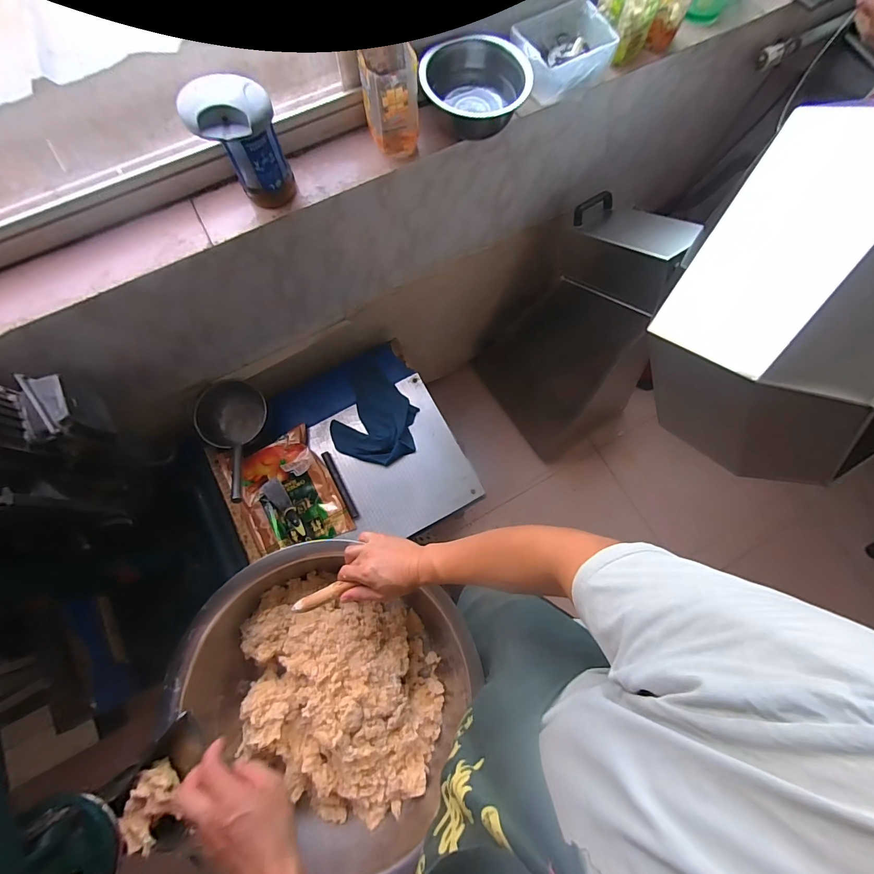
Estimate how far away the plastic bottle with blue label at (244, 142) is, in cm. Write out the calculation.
Endpoints: (189, 81), (293, 198)
Actual size ~ 24.2 cm
Size in pixels = sqrt((293 - 189)**2 + (198 - 81)**2) = 157 px
Focal length ~ 390 px
Depth = focal length * actual size / size in pixels = 390 * 24.2 / 157 = 60.1 cm
